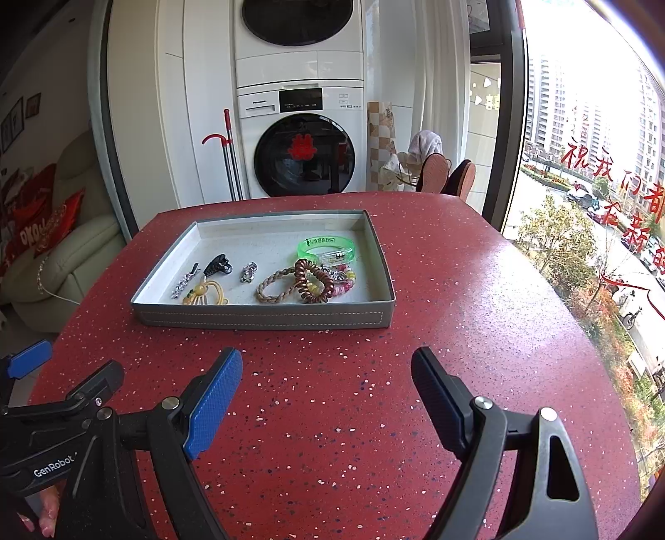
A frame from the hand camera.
Does the surface at 343,173 sit beyond the 80 in mark from the camera? Answer yes or no.
No

How much distance lies between the surface at 441,215 and the surface at 286,145, point to point? Report lengths in inches. Roughly is fine. Number only.
36

Compare the depth of the surface at 441,215 and the surface at 220,159. Which is farther?
surface at 220,159

